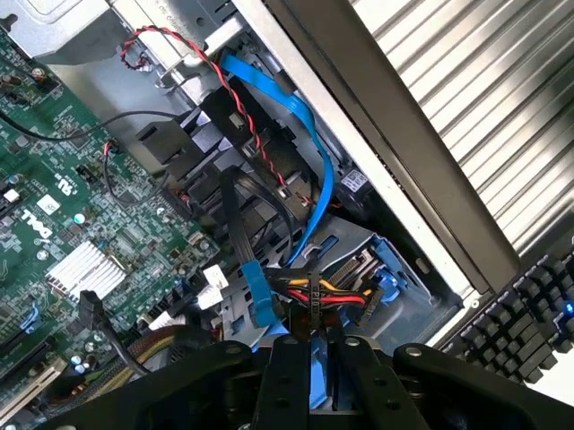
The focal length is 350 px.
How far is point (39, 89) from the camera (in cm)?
26.5
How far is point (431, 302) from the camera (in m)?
0.221
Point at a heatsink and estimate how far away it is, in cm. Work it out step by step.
Position in the image: (86, 270)
Opposite edges: (63, 296), (109, 257)
Size in the image = sqrt((109 - 63)^2 + (296 - 257)^2) = 60 px
Real size ≈ 4.9 cm
Distance from the camera = focal length * real size / size in the image = 350 * 4.9 / 60 = 28.6 cm
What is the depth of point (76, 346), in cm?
30.5
